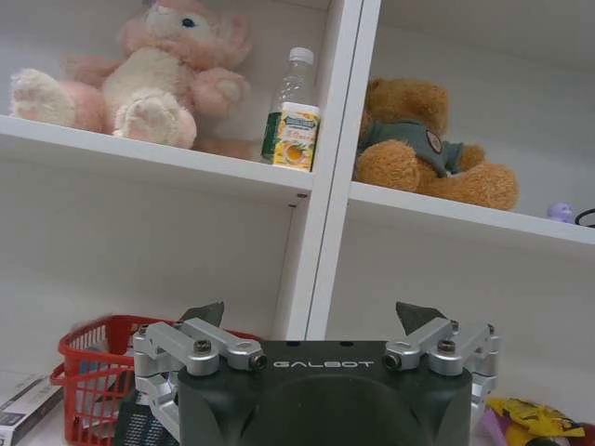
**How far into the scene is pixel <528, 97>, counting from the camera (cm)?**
64.9 centimetres.

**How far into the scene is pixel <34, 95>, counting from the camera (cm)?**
37.8 centimetres.

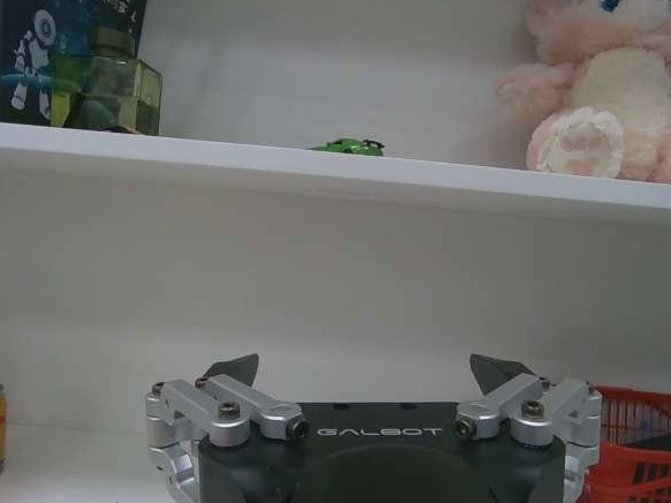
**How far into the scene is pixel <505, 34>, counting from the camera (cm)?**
56.1 centimetres.

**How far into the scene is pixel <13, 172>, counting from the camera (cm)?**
57.2 centimetres.

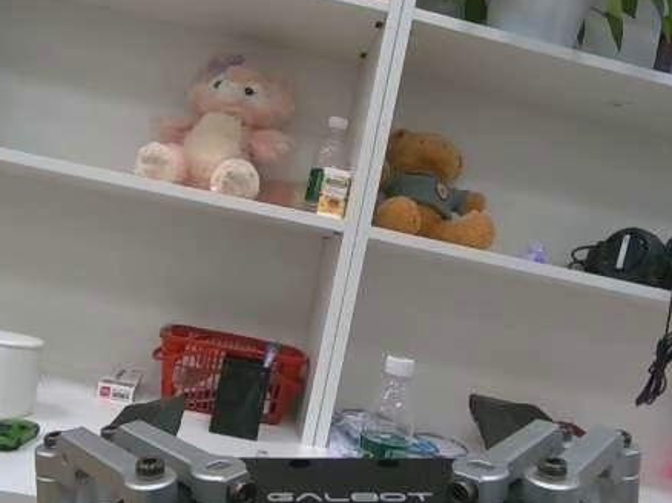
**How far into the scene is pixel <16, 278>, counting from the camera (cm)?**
107.4 centimetres.

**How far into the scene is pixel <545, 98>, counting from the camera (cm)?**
116.7 centimetres.

